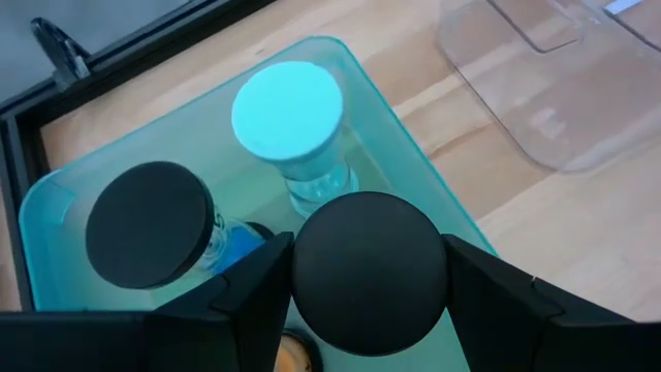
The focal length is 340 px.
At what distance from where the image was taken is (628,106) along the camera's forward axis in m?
0.214

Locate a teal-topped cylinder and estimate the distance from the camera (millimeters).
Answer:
(287, 109), 128 millimeters

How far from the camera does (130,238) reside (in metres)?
0.116

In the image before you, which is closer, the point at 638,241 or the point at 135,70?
the point at 638,241

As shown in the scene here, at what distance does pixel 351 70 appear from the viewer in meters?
0.175

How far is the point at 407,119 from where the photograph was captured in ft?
0.760

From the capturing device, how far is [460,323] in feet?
0.290

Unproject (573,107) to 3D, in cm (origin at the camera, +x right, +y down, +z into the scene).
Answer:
(15.9, -5.4, 21.9)

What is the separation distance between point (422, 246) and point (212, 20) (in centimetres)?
27.3

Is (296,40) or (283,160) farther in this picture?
(296,40)

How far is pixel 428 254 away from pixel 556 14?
0.256m

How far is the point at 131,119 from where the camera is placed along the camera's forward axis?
0.262 meters

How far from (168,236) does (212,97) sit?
0.092 metres

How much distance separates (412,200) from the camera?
211 mm

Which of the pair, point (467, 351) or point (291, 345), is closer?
point (467, 351)

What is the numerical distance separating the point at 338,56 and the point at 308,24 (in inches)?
4.66

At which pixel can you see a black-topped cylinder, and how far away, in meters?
(367, 274), 0.089 meters

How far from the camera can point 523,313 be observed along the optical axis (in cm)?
6.3

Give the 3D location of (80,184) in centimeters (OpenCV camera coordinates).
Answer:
(-13.9, -0.3, 18.2)
